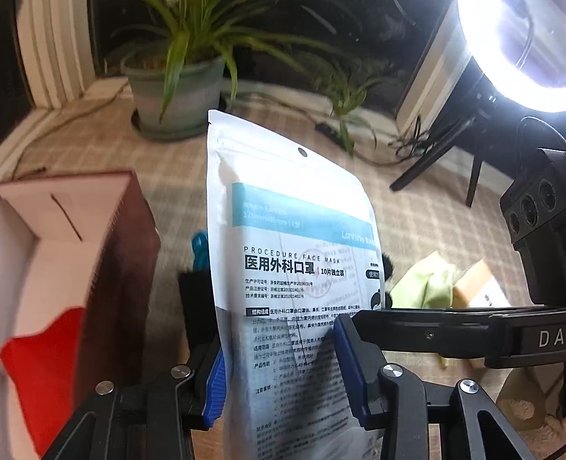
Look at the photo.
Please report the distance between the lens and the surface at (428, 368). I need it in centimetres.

22cm

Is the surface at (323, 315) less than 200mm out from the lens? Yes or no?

Yes

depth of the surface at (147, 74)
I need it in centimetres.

24cm

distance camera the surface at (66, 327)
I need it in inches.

6in

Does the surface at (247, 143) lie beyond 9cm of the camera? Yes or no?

Yes

